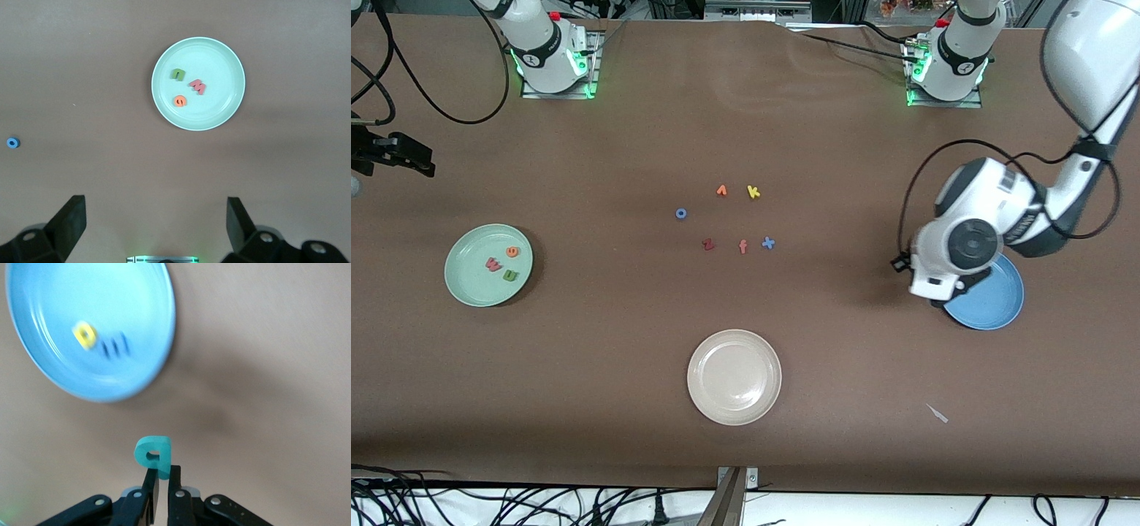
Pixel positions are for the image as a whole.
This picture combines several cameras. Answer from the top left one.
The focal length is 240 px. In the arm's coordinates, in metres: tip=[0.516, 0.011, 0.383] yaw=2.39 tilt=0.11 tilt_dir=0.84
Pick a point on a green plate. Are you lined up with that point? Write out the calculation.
Green plate: pixel (224, 64)
Where the gripper would land: (167, 102)
Gap right in the picture ~ 0.125 m
Gap up in the picture ~ 0.084 m
Picture right, in the arm's axes = (cos(yaw), sin(yaw)) = (cos(2.39), sin(2.39)) = (-0.731, 0.683)
Picture up, in the arm's axes = (-sin(yaw), cos(yaw)) = (-0.683, -0.731)
Move = gap right * picture right + gap up * picture up = 0.125 * (-0.731, 0.683) + 0.084 * (-0.683, -0.731) = (-0.149, 0.024) m
Goal = tip + move = (0.516, 0.011) + (-0.149, 0.024) = (0.367, 0.035) m
Length of the move = sqrt((-0.149)**2 + 0.024**2) = 0.151 m
Lined up (within 0.02 m)? 0.151 >= 0.02, so no
